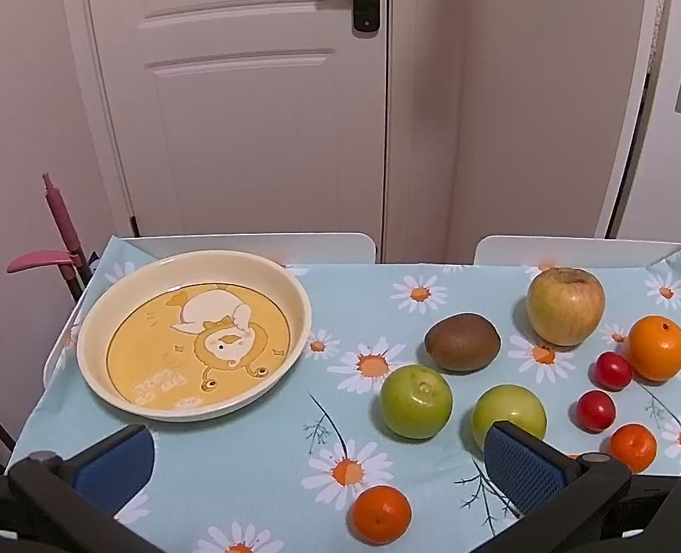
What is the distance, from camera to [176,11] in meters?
1.11

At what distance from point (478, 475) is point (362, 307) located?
0.635 ft

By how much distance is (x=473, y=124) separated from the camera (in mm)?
1139

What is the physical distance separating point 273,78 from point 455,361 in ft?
3.42

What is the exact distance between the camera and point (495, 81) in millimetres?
947

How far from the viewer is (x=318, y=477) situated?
1.086ft

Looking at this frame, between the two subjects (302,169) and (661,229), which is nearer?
(661,229)

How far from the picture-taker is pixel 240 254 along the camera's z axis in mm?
480

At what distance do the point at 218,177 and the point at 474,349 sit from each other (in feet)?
3.76

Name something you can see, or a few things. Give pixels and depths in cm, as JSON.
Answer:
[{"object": "white door", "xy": [241, 42], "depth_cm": 116.7}, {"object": "mandarin", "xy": [380, 514], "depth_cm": 28.0}]

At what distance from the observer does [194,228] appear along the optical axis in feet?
4.92

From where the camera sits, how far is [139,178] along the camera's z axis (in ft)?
4.55

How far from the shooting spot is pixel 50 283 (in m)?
1.10

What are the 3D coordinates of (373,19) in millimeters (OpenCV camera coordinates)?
(84, -616, 1121)

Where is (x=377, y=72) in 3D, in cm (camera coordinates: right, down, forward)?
(9.5, -51.3, 121.6)

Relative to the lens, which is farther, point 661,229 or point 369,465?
point 661,229

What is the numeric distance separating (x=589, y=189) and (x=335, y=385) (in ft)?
1.39

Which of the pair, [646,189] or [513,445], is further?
[646,189]
